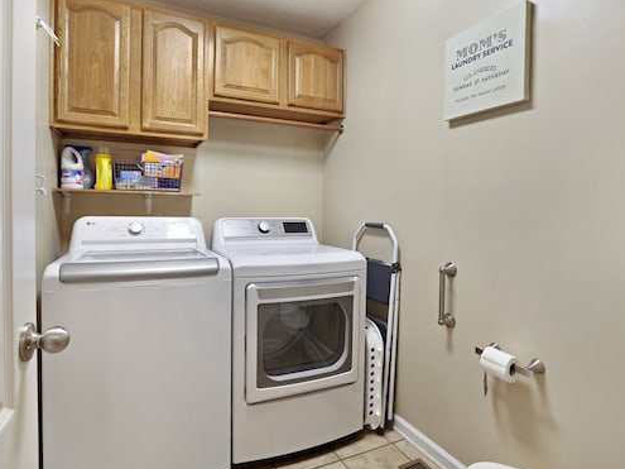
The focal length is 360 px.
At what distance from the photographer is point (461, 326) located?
1.72 m

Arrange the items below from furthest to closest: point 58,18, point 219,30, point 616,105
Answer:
point 219,30
point 58,18
point 616,105

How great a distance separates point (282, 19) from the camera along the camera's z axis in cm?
248

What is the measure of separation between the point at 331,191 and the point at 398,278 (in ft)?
3.11

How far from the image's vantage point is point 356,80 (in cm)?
239

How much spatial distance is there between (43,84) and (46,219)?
62cm

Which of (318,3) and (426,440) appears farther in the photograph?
(318,3)

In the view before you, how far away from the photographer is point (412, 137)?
1966mm

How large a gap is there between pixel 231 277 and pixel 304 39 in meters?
2.07

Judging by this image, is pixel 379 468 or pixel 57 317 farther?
pixel 379 468

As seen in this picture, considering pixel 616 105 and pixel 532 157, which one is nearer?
pixel 616 105

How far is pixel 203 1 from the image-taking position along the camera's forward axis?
224cm

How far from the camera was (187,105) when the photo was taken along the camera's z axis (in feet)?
6.72

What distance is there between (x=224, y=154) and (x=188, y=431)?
1698mm

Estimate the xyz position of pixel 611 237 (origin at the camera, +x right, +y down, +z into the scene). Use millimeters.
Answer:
(947, 7, 1196)

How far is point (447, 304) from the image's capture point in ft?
5.84

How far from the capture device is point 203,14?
238cm

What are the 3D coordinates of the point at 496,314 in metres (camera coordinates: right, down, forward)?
(0.76, 0.33, 1.56)

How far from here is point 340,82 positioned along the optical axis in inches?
98.4

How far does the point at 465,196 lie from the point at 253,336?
116cm

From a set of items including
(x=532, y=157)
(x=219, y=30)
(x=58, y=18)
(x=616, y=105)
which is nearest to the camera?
(x=616, y=105)

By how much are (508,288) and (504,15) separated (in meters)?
1.08

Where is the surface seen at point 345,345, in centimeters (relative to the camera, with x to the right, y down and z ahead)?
(17, 59, 194)
